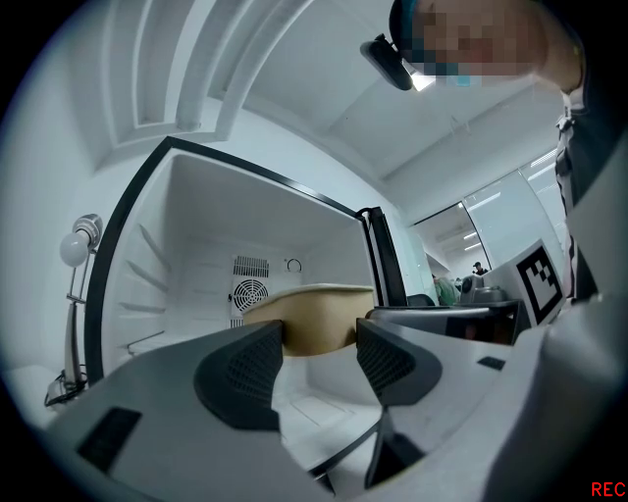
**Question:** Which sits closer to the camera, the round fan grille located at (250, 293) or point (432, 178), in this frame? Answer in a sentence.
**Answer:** Pretty sure it's the round fan grille located at (250, 293).

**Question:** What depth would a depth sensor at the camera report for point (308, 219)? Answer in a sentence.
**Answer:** Its depth is about 306 millimeters.

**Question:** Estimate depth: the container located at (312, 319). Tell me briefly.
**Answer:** 90 millimeters.

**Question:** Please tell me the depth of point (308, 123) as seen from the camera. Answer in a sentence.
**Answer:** Its depth is about 1526 millimeters.

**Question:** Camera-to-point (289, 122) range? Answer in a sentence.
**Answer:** The depth is 1188 millimeters.

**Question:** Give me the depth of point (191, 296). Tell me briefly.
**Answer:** About 244 millimeters.

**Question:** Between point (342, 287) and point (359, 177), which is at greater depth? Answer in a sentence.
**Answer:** I think point (359, 177).

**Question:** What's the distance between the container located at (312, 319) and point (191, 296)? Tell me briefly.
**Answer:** About 302 millimeters, straight-line.

